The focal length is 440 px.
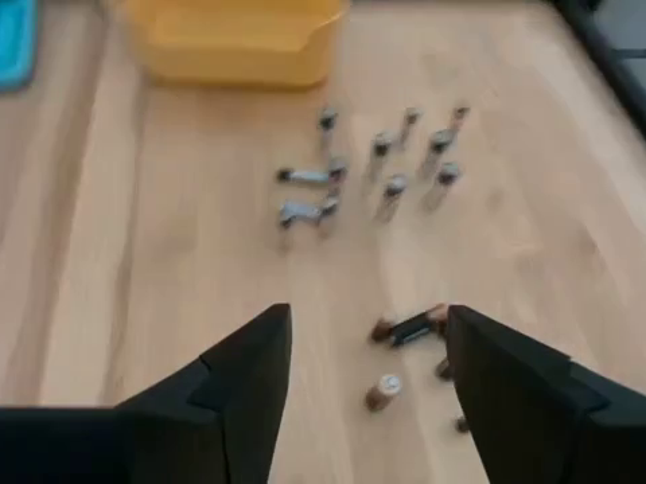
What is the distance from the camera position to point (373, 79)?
1.449ft

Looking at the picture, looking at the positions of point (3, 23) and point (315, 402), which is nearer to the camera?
point (315, 402)

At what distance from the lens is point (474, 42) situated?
19.25 inches

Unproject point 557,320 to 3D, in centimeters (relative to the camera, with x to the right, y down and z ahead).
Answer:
(17.3, 5.8, 31.4)

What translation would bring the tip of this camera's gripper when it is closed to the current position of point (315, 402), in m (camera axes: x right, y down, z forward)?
(-0.017, 0.082, 0.164)

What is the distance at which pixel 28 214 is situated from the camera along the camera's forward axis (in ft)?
1.080

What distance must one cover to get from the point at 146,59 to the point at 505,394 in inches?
16.17

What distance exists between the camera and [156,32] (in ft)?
1.381

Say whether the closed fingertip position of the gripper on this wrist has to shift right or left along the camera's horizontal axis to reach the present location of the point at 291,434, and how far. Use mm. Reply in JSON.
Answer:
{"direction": "left", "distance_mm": 32}

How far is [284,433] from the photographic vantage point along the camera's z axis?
0.860 ft

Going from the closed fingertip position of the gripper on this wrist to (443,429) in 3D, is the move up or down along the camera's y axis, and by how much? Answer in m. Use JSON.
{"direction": "down", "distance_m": 0.099}

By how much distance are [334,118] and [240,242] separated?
0.515ft

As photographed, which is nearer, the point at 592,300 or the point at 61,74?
the point at 592,300

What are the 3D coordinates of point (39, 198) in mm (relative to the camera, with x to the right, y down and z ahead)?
(-220, -34, 337)

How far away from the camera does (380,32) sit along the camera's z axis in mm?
485

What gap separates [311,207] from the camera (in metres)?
0.351

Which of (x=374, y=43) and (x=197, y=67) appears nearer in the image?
(x=197, y=67)

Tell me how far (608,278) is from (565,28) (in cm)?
34.7

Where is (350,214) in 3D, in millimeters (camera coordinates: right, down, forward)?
(22, -22, 351)

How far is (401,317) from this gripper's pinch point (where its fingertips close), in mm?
206

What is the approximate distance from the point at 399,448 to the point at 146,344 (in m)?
0.174

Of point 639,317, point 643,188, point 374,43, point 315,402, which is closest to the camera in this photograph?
point 315,402

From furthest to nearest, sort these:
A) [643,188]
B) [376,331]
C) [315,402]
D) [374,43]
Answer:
[374,43]
[643,188]
[376,331]
[315,402]

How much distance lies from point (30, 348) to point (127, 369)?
6.4 cm

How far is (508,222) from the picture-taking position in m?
0.358

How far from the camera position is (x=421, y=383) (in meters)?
0.283
